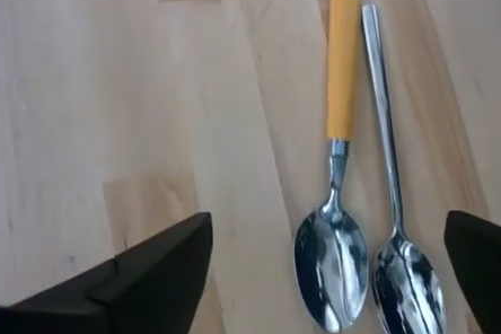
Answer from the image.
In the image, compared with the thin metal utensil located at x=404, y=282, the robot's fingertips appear higher.
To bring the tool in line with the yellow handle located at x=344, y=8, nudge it right.
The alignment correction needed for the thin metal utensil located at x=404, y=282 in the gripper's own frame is 45 mm right and 67 mm down.
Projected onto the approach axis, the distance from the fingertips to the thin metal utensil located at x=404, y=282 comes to 59 mm.
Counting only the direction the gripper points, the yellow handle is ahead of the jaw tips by 141 mm.
